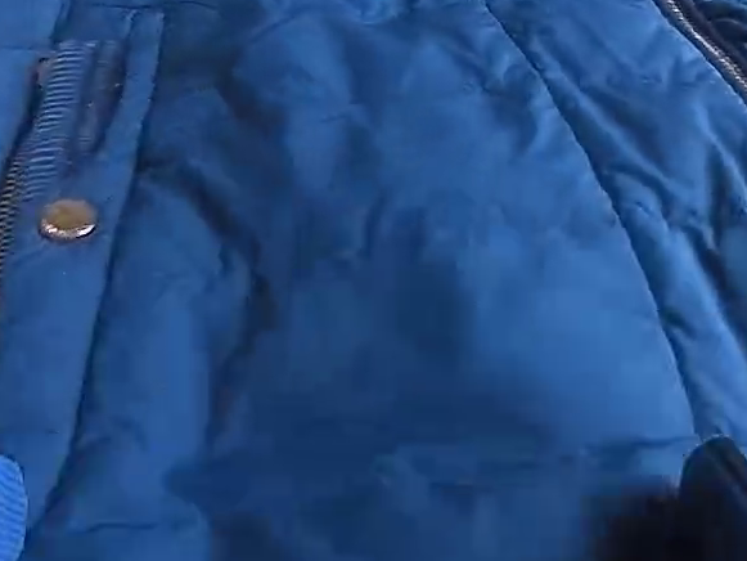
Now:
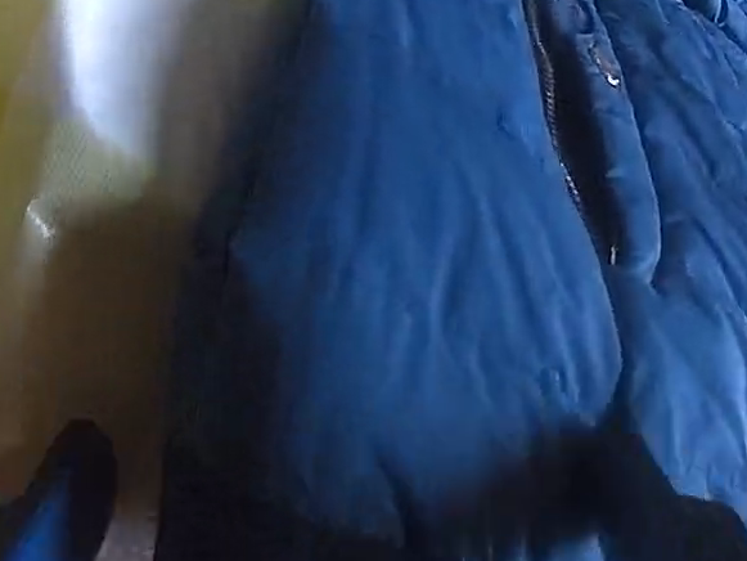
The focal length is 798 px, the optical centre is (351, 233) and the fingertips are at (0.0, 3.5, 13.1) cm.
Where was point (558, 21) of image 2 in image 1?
[21, 184]
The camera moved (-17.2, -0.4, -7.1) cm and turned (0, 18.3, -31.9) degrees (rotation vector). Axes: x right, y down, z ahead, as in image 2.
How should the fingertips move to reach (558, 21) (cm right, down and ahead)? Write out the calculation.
In image 1: (21, 184)
Lens distortion: large, but it mostly cancels out here
With the camera's turn undone = (21, 184) rotated by (0, -18.3, 31.9) degrees = (-221, -105)
Shift in x = -221 − 558 = -779 px
Pixels from centre = -221 − 351 = -572 px
Depth = (focal length × move right − pixels from centre × move ahead) / shift = (798 × (-17.2) − (-572) × (-7.1)) / (-779) = (-13725.6 − 4061.2) / (-779) = -17786.8 / (-779) = 22.8 cm
Right of the camera ≈ 6.2 cm
Down from the camera ≈ -6.4 cm
Offset = (right, down, depth) − fingertips = (6.2, -6.4, 22.8) − (0.0, 3.5, 13.1) = (6.2, -9.9, 9.7) cm
Between the fingers? no
